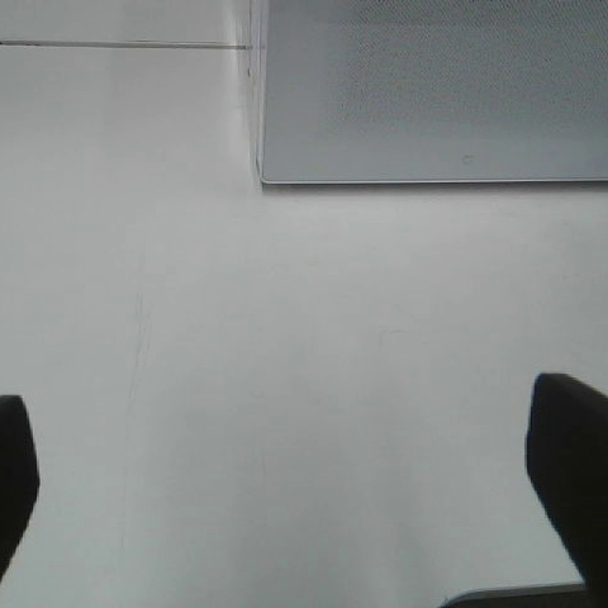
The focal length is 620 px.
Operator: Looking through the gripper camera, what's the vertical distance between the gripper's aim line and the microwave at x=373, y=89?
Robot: 1.4 inches up
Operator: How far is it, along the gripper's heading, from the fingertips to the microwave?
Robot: approximately 16.3 inches
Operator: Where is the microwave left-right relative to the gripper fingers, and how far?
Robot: 3.0 inches right
